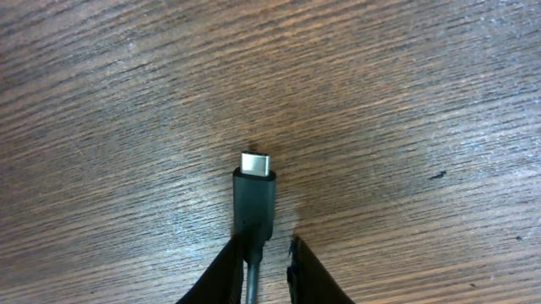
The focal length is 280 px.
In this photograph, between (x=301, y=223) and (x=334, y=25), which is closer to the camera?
(x=334, y=25)

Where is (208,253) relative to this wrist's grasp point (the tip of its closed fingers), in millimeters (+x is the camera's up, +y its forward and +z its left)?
(-1, 2, 21)

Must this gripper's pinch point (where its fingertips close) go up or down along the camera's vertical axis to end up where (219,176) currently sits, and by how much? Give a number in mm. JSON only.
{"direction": "up", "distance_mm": 27}

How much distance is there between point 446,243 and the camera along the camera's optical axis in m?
0.092

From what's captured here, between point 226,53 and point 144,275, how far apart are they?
0.087m

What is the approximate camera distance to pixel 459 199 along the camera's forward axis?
8.4 centimetres

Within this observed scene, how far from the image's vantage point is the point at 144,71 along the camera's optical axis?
0.231 feet

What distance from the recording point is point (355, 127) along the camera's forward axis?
0.247 ft

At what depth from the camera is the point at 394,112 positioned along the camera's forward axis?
73 millimetres

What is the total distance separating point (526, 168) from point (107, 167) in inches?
4.88

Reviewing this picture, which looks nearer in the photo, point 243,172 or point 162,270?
point 243,172

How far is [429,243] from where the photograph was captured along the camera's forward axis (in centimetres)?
9.2

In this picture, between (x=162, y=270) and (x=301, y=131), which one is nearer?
(x=301, y=131)

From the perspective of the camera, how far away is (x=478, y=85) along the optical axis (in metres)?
0.070

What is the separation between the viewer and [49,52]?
0.069 m

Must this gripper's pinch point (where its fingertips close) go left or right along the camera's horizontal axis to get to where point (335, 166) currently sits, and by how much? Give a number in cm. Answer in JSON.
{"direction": "right", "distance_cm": 2.0}

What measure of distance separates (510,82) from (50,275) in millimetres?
163

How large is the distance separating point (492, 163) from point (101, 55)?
112mm

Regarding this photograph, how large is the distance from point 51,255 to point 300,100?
0.345ft

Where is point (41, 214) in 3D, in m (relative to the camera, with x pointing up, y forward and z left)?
(-0.021, 0.091, 0.076)

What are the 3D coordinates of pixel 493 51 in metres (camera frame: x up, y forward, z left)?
(0.024, 0.066, -0.055)

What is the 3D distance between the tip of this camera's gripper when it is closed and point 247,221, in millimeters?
17

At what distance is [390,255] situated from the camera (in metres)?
0.095

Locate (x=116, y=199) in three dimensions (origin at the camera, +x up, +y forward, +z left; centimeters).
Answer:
(-1.6, 8.8, 4.9)
